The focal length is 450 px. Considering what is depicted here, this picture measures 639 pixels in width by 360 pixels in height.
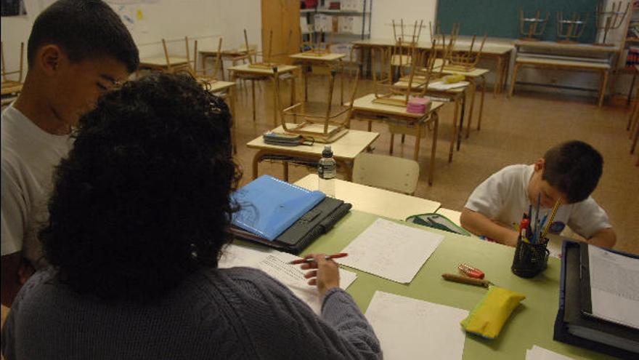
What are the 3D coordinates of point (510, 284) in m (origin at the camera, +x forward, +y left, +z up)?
(1.17, -0.50, -0.27)

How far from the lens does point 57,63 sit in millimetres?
978

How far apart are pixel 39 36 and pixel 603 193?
3972 mm

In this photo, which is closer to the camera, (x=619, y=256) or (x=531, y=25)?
(x=619, y=256)

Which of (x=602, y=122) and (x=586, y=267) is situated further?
(x=602, y=122)

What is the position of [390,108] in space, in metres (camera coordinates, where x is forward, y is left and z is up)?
(3.47, -0.55, 0.56)

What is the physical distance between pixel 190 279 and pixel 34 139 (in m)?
0.69

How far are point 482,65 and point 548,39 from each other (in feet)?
3.60

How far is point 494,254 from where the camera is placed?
1.32 m

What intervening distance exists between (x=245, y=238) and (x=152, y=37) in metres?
5.40

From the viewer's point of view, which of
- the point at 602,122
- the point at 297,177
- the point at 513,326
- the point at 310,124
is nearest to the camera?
the point at 513,326

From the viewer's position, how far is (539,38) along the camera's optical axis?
7215 millimetres

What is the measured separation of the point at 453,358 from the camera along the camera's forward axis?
2.97 ft

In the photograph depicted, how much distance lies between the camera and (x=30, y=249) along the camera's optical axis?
1.03 meters

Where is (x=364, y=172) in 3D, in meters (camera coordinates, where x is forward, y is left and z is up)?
(2.30, -0.23, 0.04)

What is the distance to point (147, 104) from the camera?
595 millimetres

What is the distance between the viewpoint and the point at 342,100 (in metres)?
6.66

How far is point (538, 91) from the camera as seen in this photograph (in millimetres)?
7449

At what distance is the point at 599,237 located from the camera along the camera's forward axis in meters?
1.71

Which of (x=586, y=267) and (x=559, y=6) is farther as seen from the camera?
(x=559, y=6)

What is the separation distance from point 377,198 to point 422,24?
22.9 feet

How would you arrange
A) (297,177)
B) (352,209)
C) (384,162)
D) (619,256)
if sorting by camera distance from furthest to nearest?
(297,177)
(384,162)
(352,209)
(619,256)

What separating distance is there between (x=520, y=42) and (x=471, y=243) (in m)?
6.64
